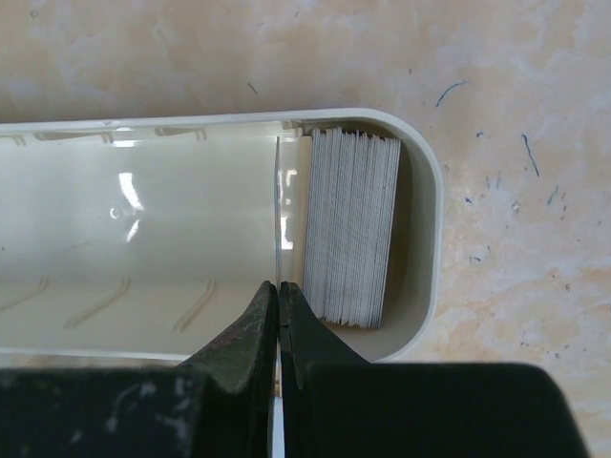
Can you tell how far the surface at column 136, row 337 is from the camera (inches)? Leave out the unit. 8.1
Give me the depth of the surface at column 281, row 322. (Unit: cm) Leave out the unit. 10.5
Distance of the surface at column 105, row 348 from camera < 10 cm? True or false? False.
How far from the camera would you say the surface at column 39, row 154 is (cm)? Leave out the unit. 23.9
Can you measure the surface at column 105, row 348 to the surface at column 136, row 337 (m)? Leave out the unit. 0.015
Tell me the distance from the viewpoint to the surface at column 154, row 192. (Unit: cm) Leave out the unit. 23.9
